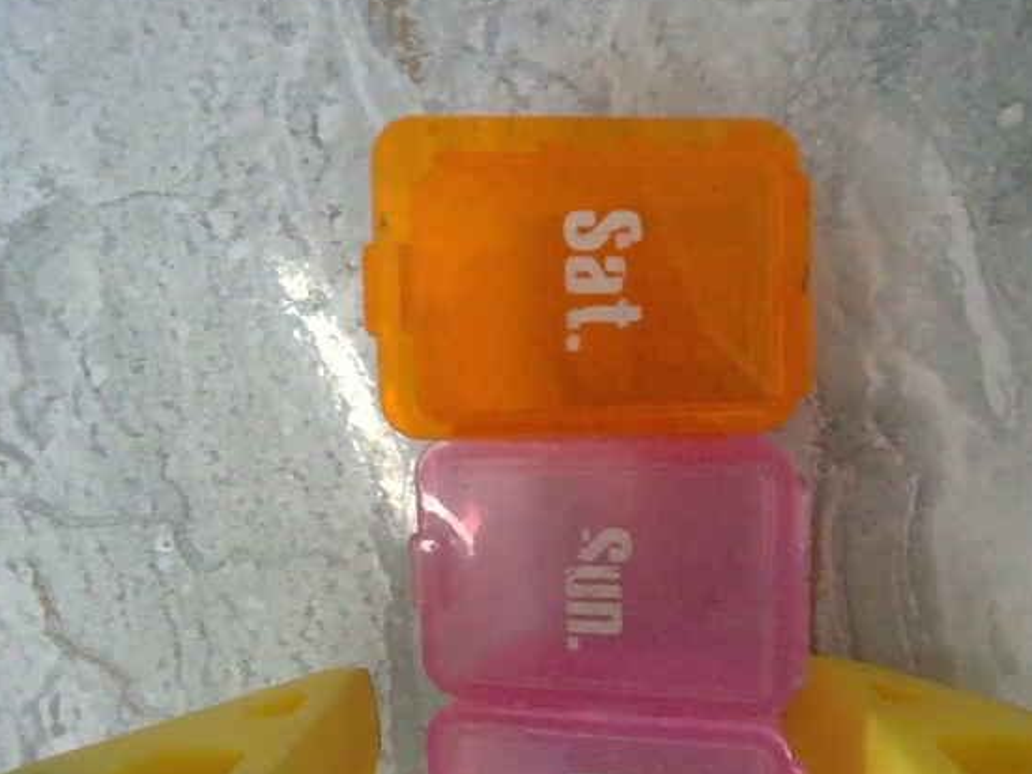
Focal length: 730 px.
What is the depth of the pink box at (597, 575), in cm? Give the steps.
True size ≈ 4.2 cm
Endpoints: (414, 575), (806, 575)
Size in pixels = 806 − 414 = 392 px
Distance from the camera = focal length × true size ÷ size in pixels = 730 × 4.2 ÷ 392 = 7.8 cm
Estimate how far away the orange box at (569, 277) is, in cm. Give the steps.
True size ≈ 4.5 cm
Endpoints: (365, 277), (808, 277)
Size in pixels = 808 − 365 = 443 px
Distance from the camera = focal length × true size ÷ size in pixels = 730 × 4.5 ÷ 443 = 7.4 cm
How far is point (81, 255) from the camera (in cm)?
10.8
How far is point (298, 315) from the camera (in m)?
0.102
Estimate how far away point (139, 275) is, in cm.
10.7
